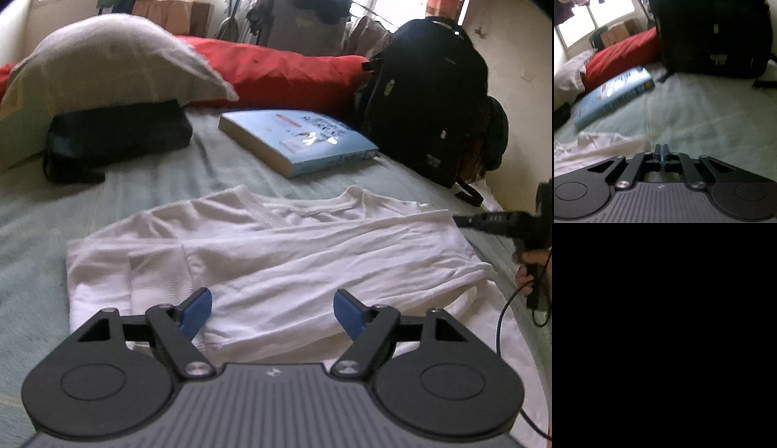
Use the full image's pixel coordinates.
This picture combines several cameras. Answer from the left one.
1. Tell me whether the green bed at pixel <104, 193> is closer to the camera than the spot at pixel <282, 305>.
No.
2. Say how far the spot at pixel <103, 257> is from the spot at pixel <392, 274>.
Around 9.4 inches.
3. please estimate depth for the spot at pixel <392, 274>
Around 8.3 inches.
4. What's the range from the camera to the spot at pixel <232, 315>?
Around 6.1 inches.
5. Which lies at a shorter distance from the camera: the spot at pixel <304, 220> or the spot at pixel <232, 14>?
The spot at pixel <304, 220>.
6. does the spot at pixel <143, 294> exceed 3 inches in distance from the camera
Yes.
